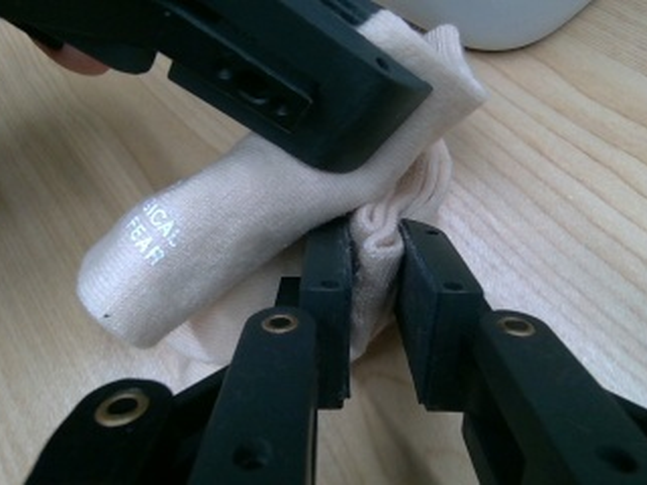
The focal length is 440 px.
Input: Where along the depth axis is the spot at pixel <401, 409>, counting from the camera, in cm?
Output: 10.1
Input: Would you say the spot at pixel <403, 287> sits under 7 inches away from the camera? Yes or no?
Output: Yes
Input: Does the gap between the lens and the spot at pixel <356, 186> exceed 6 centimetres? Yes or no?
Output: Yes
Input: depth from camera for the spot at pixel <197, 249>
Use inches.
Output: 3.1
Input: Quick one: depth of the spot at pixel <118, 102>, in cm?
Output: 16.0
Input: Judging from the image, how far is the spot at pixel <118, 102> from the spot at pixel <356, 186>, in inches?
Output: 4.6
